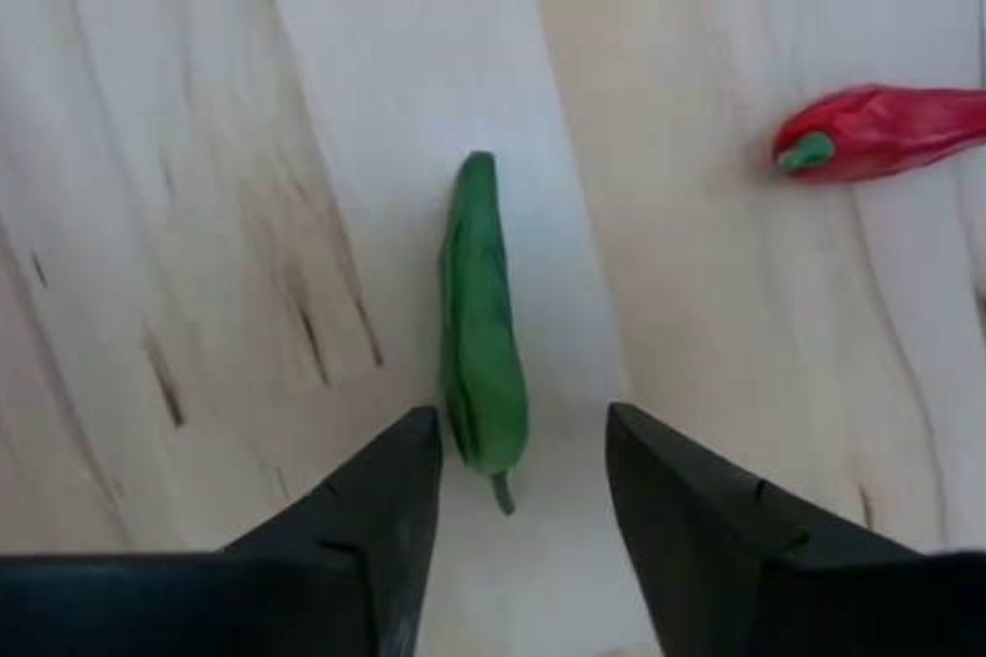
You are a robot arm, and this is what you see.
Question: To reach the green chilli located at column 486, row 373, does the red chilli located at column 906, row 125 need to go left or right, judging by the image?
Answer: left

Question: To bring the red chilli located at column 906, row 125 over to the green chilli located at column 486, row 373, does the robot need to move it down or up in the image?
Answer: down

Question: Is advancing the gripper 1.1 inches enough to take its fingertips past the red chilli located at column 906, row 125? (Y/N)
Answer: Y

